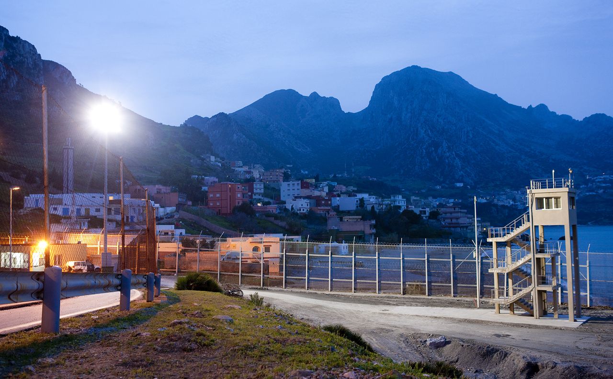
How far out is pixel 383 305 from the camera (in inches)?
1001

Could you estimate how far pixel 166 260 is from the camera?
3806 centimetres

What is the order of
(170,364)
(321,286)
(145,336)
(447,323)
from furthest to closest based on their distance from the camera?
(321,286) > (447,323) > (145,336) > (170,364)

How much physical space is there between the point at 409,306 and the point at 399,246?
4435 millimetres

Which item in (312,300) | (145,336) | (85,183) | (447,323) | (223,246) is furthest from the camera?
(223,246)

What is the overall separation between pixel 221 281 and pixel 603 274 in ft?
82.0

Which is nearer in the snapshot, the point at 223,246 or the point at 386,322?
the point at 386,322

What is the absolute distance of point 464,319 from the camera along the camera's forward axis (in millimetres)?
20547

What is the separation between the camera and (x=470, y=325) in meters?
19.6

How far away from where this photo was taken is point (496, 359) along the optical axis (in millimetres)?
13797

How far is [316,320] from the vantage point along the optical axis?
757 inches

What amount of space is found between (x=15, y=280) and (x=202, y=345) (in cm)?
263

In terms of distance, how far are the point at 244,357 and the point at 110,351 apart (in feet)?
5.64

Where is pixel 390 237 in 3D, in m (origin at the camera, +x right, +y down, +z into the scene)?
(12.99, 7.41, 79.25)

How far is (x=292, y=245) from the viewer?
43688 millimetres

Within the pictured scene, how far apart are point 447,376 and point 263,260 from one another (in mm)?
26333

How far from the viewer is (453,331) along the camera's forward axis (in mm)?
18094

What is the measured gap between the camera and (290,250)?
4231 cm

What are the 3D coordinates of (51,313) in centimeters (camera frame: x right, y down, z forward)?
(-339, 165, 678)

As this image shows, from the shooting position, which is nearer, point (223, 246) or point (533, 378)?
point (533, 378)

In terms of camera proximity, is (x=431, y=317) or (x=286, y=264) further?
(x=286, y=264)

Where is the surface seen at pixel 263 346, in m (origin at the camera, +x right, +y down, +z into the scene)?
(-0.65, 2.39, 7.75)

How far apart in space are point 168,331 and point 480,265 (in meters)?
21.4
